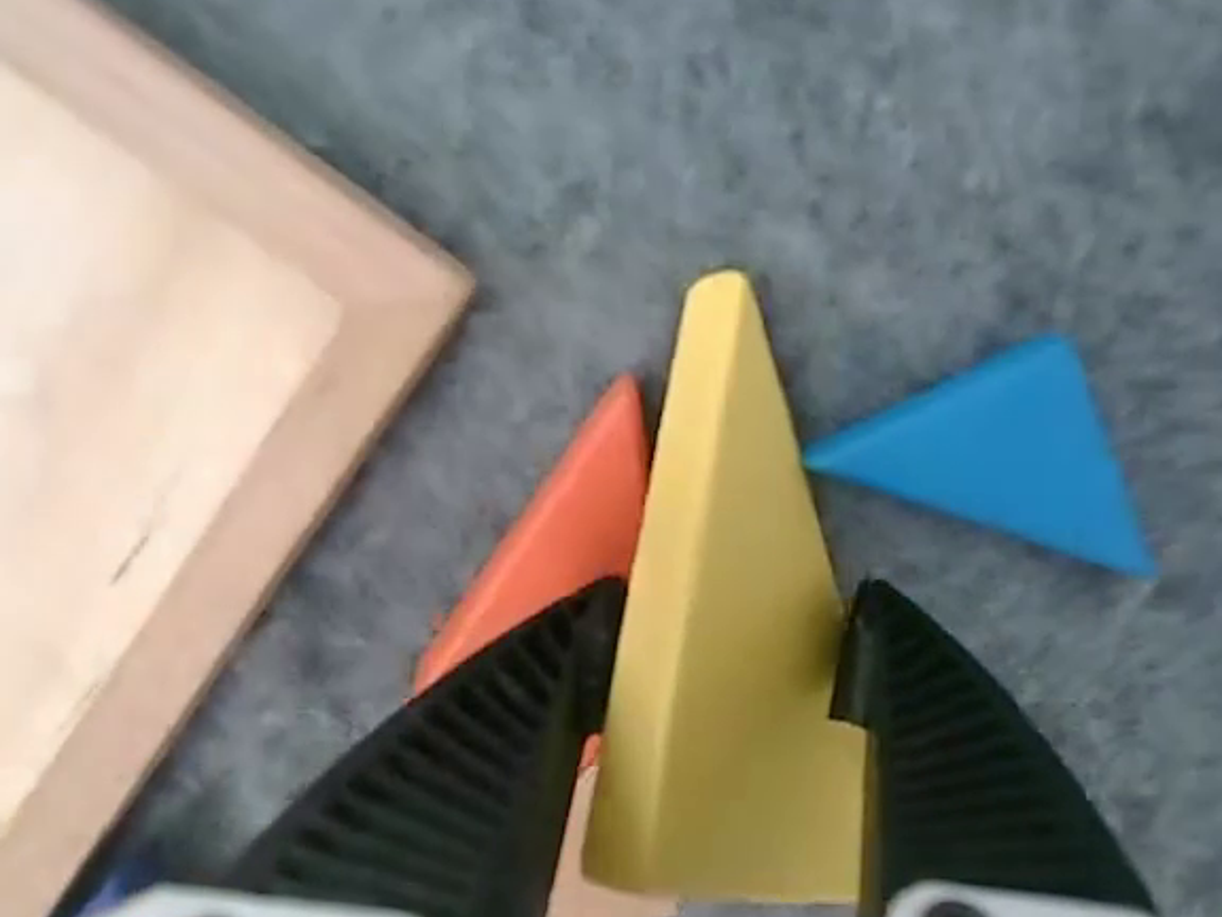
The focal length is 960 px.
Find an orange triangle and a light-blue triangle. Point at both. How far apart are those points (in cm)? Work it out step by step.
Orange triangle: at (559, 535), depth ≈ 12.1 cm
Light-blue triangle: at (1000, 472), depth ≈ 12.0 cm
Offset in the image plane ≈ 5.5 cm
Depth offset = 12.1 - 12.0 = 0.1 cm
Straight-line distance = sqrt(offset in the image plane^2 + depth offset^2) = sqrt(5.5^2 + 0.1^2) = 5.5 cm
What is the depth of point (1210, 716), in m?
0.14
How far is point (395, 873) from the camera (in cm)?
8.0
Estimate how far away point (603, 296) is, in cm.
12.0
